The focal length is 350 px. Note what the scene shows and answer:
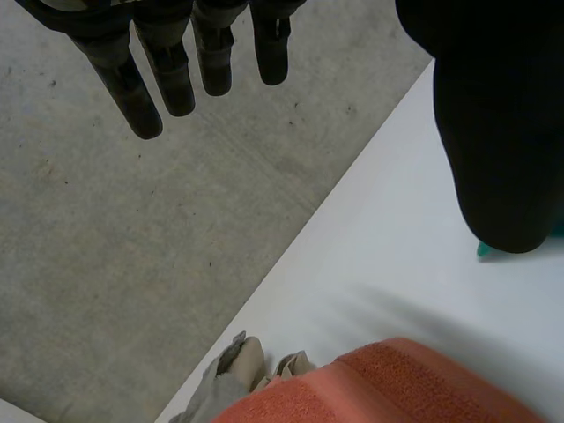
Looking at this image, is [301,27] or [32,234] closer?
[32,234]

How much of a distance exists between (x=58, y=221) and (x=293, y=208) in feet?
1.35

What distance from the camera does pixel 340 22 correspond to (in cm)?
70.9

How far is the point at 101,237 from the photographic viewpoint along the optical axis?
58.7 centimetres

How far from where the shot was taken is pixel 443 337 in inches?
10.61

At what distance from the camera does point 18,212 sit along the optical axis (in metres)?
0.55

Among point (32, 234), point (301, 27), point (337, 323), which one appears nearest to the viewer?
point (337, 323)

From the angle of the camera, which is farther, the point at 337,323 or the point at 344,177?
the point at 344,177

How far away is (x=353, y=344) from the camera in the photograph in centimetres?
34.5

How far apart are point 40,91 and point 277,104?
39.9cm

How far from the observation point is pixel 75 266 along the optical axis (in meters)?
0.58

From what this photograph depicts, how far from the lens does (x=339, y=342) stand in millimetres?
363

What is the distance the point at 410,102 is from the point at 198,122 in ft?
1.38

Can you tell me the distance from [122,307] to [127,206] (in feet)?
0.58

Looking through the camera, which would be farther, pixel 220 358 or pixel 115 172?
pixel 115 172

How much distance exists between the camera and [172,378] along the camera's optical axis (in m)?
0.63

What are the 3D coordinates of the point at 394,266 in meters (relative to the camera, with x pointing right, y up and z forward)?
(0.121, -0.057, 0.374)

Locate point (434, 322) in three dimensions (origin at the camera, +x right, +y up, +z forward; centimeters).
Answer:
(12.6, -9.0, 28.6)

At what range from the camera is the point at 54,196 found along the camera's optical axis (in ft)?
1.85

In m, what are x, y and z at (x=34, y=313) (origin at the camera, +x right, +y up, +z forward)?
(-0.406, -0.162, 0.561)

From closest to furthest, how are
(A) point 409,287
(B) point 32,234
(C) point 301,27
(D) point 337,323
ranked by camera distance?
(A) point 409,287
(D) point 337,323
(B) point 32,234
(C) point 301,27

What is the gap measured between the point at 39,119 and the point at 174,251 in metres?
0.30

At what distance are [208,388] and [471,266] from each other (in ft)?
0.89
